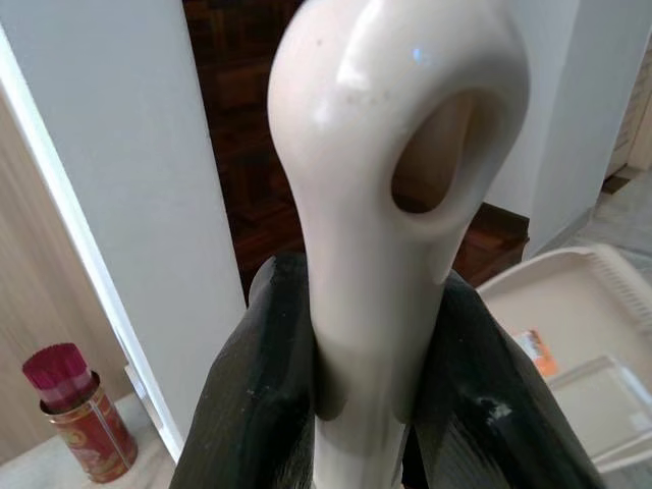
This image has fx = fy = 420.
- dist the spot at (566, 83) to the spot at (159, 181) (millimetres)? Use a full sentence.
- Taking depth into account, the spot at (566, 83) and the spot at (159, 181) are 1014 mm apart.
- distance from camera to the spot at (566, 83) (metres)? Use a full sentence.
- Relative to the camera, the spot at (566, 83) sits at a depth of 1.02 m.
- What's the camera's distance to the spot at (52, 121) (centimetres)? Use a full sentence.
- Relative to the camera, the spot at (52, 121) sits at a depth of 36 cm.
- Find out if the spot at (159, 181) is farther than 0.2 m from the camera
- yes
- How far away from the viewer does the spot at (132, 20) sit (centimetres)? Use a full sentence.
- The spot at (132, 20) is at a depth of 37 cm.
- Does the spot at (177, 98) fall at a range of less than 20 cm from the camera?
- no
